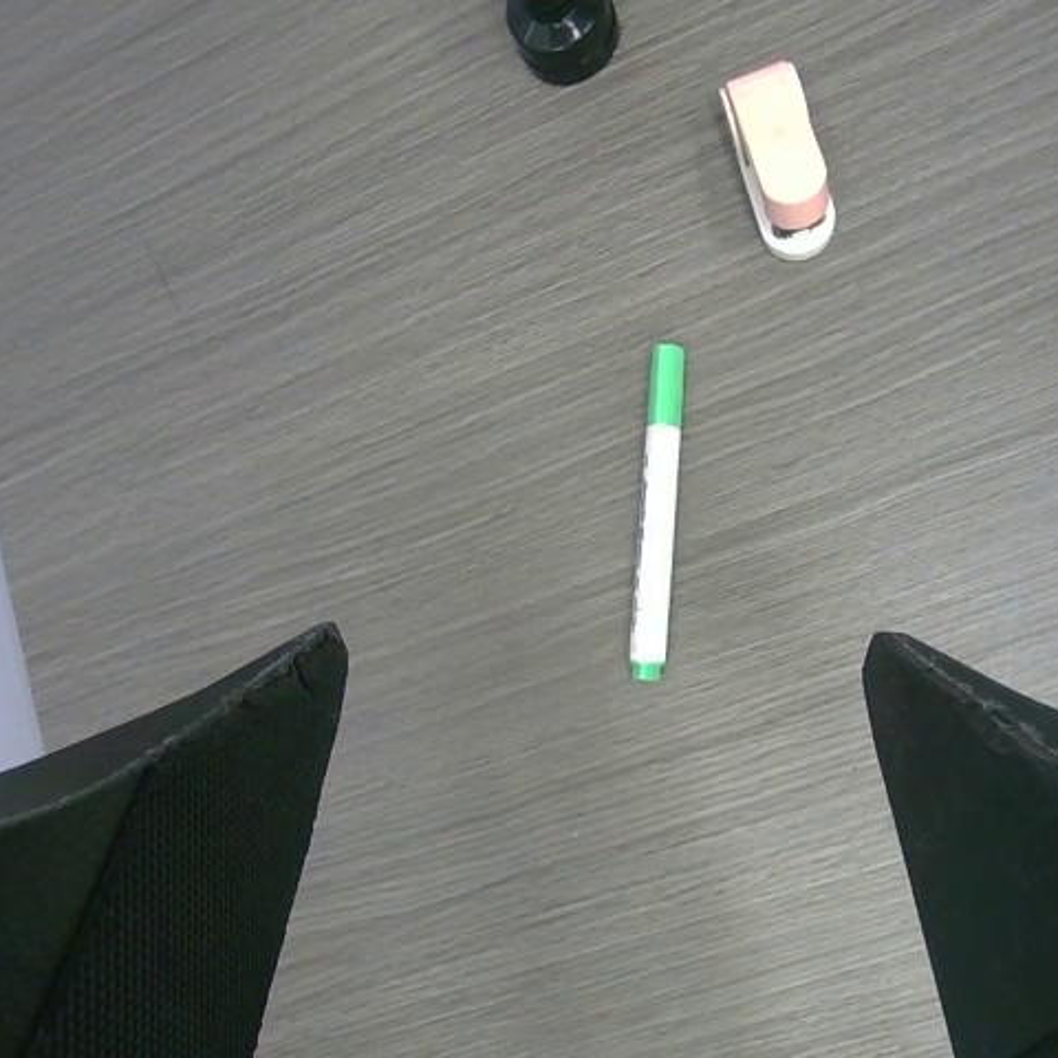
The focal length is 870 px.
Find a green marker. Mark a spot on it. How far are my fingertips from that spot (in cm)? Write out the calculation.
Where the fingertips would meet: at (612, 640), depth ≈ 14.9 cm
Green marker: at (666, 364), depth ≈ 31.7 cm
Ahead = object depth - fingertip depth = 31.7 - 14.9 = 16.8 cm
Right of the fingertips ≈ 1.6 cm
Down from the fingertips ≈ -8.0 cm
Straight-line distance = √(ahead² + right² + down²) = √(16.8² + 1.6² + (-8.0)²) = 18.7 cm
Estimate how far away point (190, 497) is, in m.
0.367
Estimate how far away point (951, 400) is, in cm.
30.3
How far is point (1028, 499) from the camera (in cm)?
29.5
